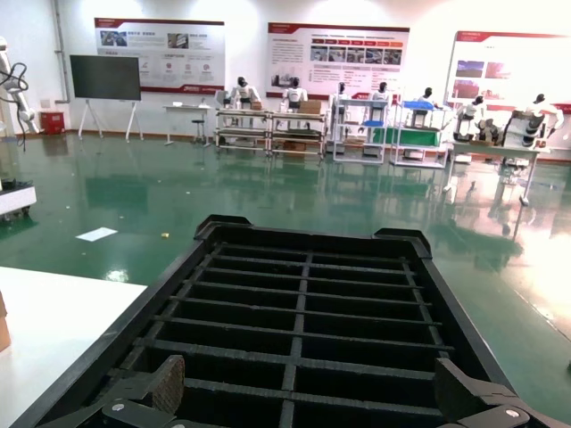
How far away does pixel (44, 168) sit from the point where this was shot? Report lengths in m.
4.545
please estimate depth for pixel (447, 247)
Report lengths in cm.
282.8
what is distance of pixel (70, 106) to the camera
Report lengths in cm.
658.7
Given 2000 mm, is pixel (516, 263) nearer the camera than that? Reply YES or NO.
NO
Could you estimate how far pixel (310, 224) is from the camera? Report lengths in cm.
312.0
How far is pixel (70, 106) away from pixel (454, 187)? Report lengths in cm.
687.1
